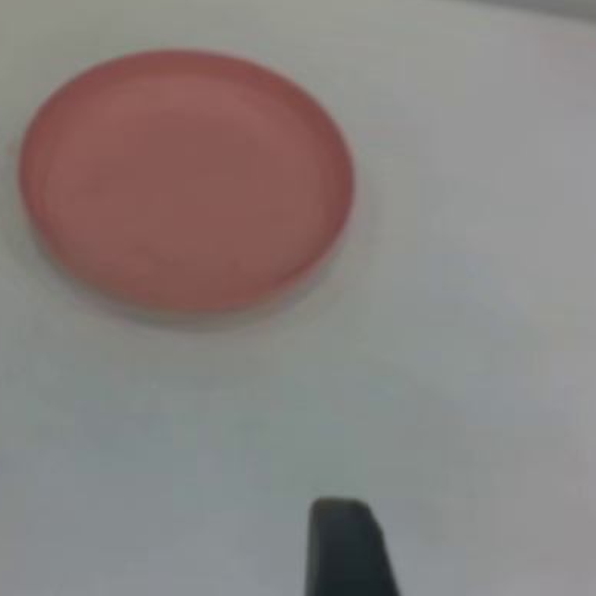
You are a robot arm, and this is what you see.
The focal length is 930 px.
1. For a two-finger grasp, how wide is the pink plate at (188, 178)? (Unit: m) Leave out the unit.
0.196
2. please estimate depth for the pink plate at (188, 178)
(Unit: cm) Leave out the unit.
56.4
